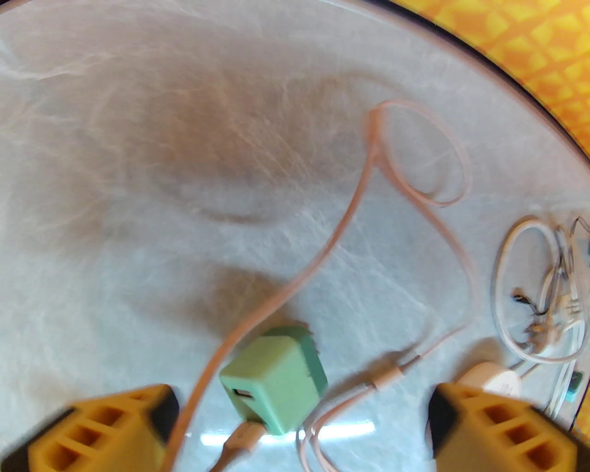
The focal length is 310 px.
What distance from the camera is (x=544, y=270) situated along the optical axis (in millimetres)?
252

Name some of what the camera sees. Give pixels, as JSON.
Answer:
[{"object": "pink cable", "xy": [351, 207]}]

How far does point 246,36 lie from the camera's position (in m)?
0.157

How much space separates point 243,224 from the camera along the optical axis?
0.531 feet

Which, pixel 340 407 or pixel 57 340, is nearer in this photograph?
pixel 57 340

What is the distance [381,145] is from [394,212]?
4.3cm

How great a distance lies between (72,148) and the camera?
0.131 meters

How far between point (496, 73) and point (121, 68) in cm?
34.5

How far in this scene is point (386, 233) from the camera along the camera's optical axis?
0.186 meters

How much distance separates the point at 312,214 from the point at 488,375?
0.631 feet

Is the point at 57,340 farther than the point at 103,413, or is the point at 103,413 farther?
the point at 57,340

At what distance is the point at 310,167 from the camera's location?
0.562 feet

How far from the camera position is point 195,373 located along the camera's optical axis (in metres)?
0.156

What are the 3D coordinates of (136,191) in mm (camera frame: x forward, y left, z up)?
(145, 83, 29)

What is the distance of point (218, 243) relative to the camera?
158 mm

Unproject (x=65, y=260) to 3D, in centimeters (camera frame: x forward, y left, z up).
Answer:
(13.3, 12.6, -0.7)

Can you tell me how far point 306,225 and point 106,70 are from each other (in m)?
0.157

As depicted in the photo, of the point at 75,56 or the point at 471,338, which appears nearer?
the point at 75,56
